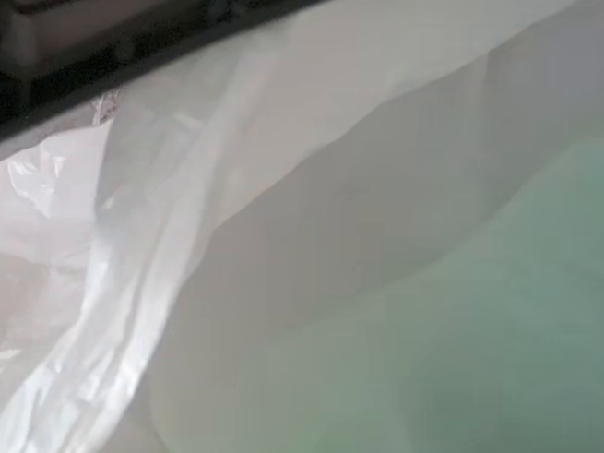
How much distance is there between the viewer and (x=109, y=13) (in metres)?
0.079

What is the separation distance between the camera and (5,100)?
70 millimetres

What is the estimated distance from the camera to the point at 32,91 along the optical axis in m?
0.073

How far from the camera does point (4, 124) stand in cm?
7.1

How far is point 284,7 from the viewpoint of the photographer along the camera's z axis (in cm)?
9.8

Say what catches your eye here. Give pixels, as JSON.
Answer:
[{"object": "bag", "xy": [545, 376]}]
